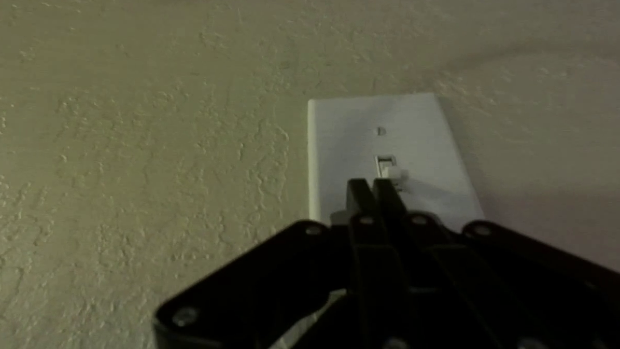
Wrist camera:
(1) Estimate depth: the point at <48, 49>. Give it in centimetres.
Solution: 31.2 centimetres
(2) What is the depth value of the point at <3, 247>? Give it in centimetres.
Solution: 18.6 centimetres
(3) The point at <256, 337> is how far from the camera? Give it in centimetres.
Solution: 9.0 centimetres
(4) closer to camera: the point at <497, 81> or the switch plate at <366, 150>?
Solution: the switch plate at <366, 150>
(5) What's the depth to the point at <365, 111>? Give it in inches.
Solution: 9.1 inches
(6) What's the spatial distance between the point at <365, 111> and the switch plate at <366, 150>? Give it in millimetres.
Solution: 33 millimetres
